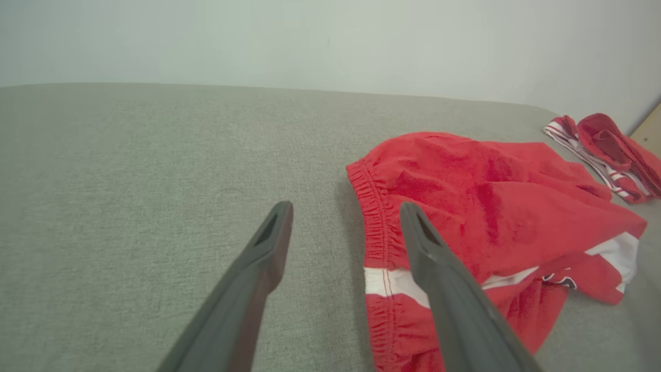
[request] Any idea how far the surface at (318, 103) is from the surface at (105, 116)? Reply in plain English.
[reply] Straight-line distance, the surface at (318, 103) to the surface at (105, 116): 255 mm.
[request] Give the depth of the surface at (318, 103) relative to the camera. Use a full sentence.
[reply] In camera coordinates, the surface at (318, 103) has a depth of 391 mm.
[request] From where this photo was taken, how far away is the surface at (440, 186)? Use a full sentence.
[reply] Measured from the camera, the surface at (440, 186) is 221 mm away.
